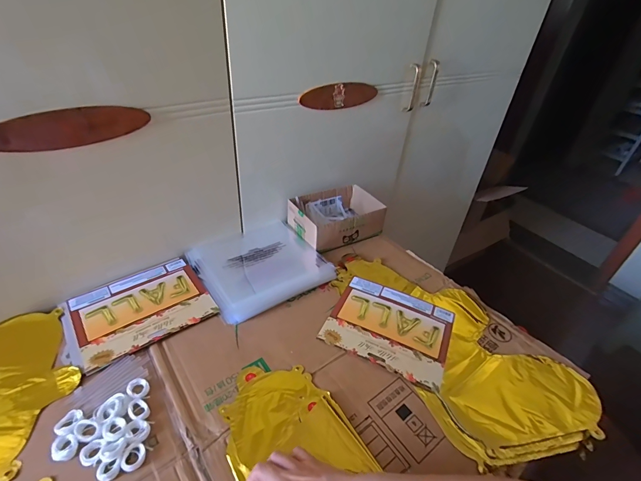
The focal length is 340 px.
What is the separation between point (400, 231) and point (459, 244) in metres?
0.863

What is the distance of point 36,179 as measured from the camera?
529mm

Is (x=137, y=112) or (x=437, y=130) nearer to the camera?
(x=137, y=112)

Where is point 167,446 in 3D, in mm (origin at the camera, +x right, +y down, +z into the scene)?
(-182, 244, 399)

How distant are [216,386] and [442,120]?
105.6cm

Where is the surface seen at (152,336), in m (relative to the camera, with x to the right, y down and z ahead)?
(-0.256, 0.146, 0.513)

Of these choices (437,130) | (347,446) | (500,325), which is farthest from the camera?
(437,130)

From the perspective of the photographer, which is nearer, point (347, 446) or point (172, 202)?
point (347, 446)

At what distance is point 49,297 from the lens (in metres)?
0.562

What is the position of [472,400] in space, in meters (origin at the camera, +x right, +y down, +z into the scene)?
(0.214, 0.226, 0.476)

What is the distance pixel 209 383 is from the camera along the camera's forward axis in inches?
18.37

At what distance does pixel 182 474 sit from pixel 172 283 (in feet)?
1.021

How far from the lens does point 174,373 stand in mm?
475

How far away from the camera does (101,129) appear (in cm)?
46.9

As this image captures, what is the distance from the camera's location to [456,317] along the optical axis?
23.49 inches

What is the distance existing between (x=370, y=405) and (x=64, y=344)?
0.453 metres

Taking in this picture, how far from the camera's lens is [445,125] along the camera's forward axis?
1137 mm

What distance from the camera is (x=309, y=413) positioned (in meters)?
0.438

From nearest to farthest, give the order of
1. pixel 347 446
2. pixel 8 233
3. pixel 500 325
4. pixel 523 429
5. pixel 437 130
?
1. pixel 347 446
2. pixel 523 429
3. pixel 8 233
4. pixel 500 325
5. pixel 437 130

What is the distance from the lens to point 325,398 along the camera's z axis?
1.483 ft

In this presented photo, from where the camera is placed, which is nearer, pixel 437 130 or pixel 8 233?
pixel 8 233

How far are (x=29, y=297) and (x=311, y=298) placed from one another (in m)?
0.456

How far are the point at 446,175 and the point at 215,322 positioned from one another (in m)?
1.061
